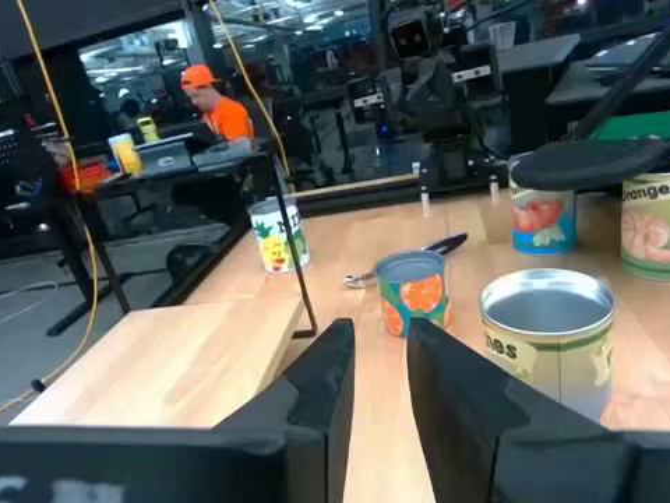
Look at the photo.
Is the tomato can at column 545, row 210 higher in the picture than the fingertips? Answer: Yes.
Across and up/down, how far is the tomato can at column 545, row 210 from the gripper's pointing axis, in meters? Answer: Right by 0.204 m; down by 0.058 m.
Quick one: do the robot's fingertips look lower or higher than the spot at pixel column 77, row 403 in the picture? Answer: Higher.
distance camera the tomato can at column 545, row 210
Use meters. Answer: 0.464 m.
